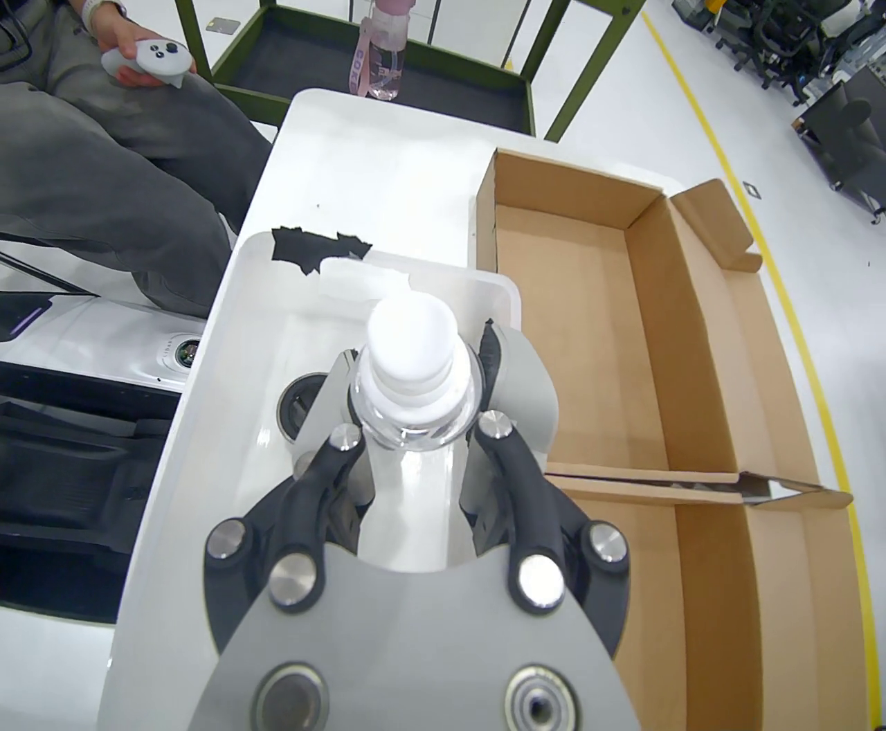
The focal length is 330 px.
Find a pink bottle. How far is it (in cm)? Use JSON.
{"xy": [379, 50], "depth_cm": 64.7}
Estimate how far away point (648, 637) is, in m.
0.260
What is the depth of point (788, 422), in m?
0.388
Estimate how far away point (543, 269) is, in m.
0.381
